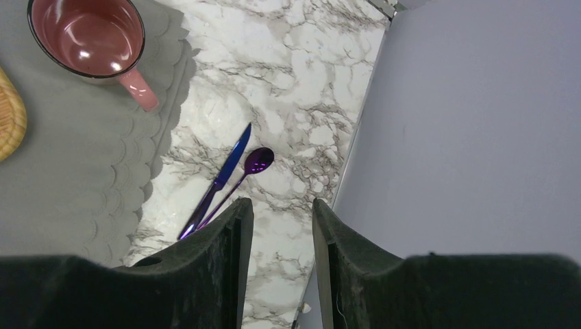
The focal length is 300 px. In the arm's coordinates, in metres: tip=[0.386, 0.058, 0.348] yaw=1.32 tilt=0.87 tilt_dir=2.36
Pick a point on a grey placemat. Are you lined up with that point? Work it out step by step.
Grey placemat: at (75, 174)
Going straight down, the gripper lands at: (173, 151)
Offset right in the picture ≈ -0.119 m
Offset up in the picture ≈ -0.021 m
Picture right, in the arm's axes = (cos(yaw), sin(yaw)) = (cos(1.32), sin(1.32)) = (0.248, 0.969)
Picture up, in the arm's axes = (-sin(yaw), cos(yaw)) = (-0.969, 0.248)
Move = offset right * picture right + offset up * picture up = -0.119 * (0.248, 0.969) + (-0.021) * (-0.969, 0.248) = (-0.009, -0.121) m
Target = tip + move = (0.386, 0.058) + (-0.009, -0.121) = (0.377, -0.063) m
Distance to move = sqrt((-0.009)^2 + (-0.121)^2) = 0.121 m
Lined up (within 0.02 m)? 0.121 >= 0.02, so no
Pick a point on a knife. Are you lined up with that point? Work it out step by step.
Knife: at (231, 164)
Going straight down, the gripper lands at: (173, 151)
Offset right in the picture ≈ 0.086 m
Offset up in the picture ≈ -0.026 m
Picture right, in the arm's axes = (cos(yaw), sin(yaw)) = (cos(1.32), sin(1.32)) = (0.248, 0.969)
Picture up, in the arm's axes = (-sin(yaw), cos(yaw)) = (-0.969, 0.248)
Move = offset right * picture right + offset up * picture up = 0.086 * (0.248, 0.969) + (-0.026) * (-0.969, 0.248) = (0.047, 0.077) m
Target = tip + move = (0.386, 0.058) + (0.047, 0.077) = (0.433, 0.135) m
Distance to move = sqrt(0.047^2 + 0.077^2) = 0.090 m
Lined up (within 0.02 m)? 0.090 >= 0.02, so no
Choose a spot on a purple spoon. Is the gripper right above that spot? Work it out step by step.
Purple spoon: at (259, 161)
Going straight down, the gripper lands at: (173, 151)
Offset right in the picture ≈ 0.126 m
Offset up in the picture ≈ -0.023 m
Picture right, in the arm's axes = (cos(yaw), sin(yaw)) = (cos(1.32), sin(1.32)) = (0.248, 0.969)
Picture up, in the arm's axes = (-sin(yaw), cos(yaw)) = (-0.969, 0.248)
Move = offset right * picture right + offset up * picture up = 0.126 * (0.248, 0.969) + (-0.023) * (-0.969, 0.248) = (0.054, 0.116) m
Target = tip + move = (0.386, 0.058) + (0.054, 0.116) = (0.440, 0.174) m
Distance to move = sqrt(0.054^2 + 0.116^2) = 0.128 m
Lined up (within 0.02 m)? 0.128 >= 0.02, so no
